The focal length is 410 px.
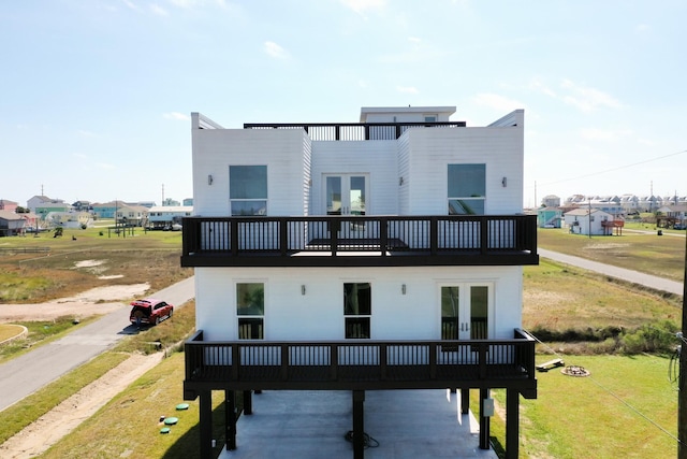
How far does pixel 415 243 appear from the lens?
10617 mm

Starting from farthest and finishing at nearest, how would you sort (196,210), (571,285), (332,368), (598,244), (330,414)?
(598,244) → (571,285) → (330,414) → (196,210) → (332,368)

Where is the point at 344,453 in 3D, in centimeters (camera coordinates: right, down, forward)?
(1, 618, 1128)

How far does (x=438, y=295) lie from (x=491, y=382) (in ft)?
7.47

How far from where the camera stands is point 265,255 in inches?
383

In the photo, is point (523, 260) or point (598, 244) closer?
point (523, 260)

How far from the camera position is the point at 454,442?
11.8m

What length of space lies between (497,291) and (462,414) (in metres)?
5.61

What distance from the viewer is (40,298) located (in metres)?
32.8

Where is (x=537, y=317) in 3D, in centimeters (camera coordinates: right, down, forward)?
(1203, 546, 2528)

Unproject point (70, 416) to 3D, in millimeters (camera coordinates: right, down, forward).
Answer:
(-9719, 6645, 14492)

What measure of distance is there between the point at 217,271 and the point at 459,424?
891cm

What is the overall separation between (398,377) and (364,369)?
34.4 inches

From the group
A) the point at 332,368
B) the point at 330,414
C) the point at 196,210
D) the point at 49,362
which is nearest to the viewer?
the point at 332,368

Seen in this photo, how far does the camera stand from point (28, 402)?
15.2 meters

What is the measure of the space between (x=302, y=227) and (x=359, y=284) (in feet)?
6.93

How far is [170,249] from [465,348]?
5996 cm

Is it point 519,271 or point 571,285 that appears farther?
point 571,285

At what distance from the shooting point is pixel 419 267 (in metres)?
10.1

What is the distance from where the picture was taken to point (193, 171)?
433 inches

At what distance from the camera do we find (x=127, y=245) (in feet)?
228

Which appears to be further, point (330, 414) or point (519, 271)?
point (330, 414)

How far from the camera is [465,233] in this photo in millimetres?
10617
